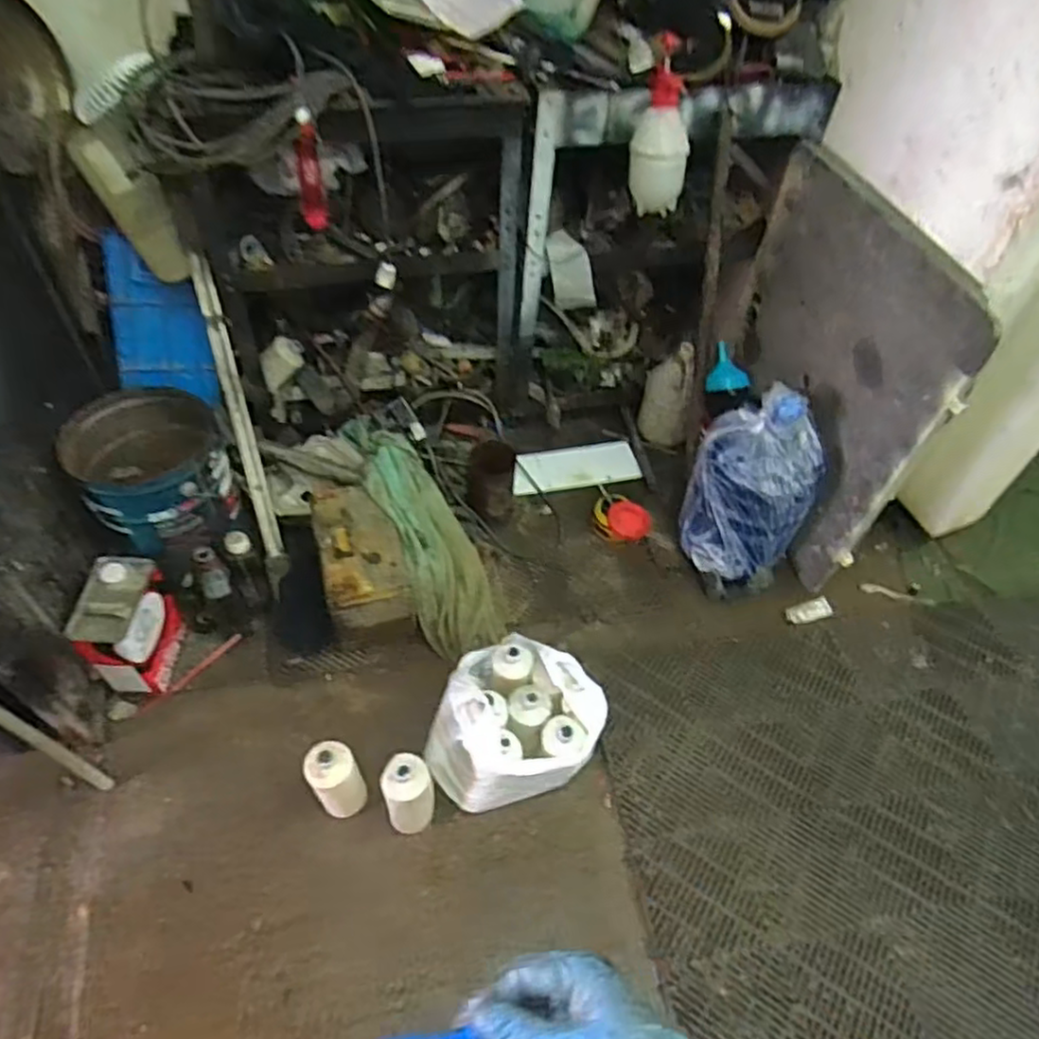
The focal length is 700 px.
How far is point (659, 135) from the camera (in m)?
1.341
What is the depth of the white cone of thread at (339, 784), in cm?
127.7
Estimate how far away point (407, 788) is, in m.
1.228
